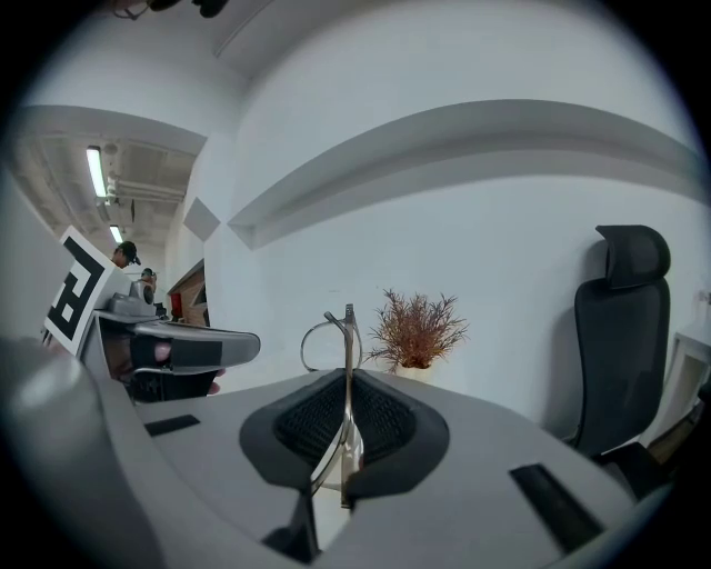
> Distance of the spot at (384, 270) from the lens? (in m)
0.531 m
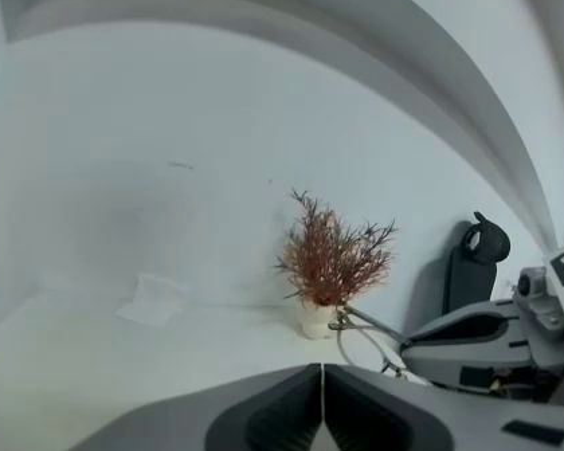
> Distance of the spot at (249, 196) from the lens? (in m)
0.410 m
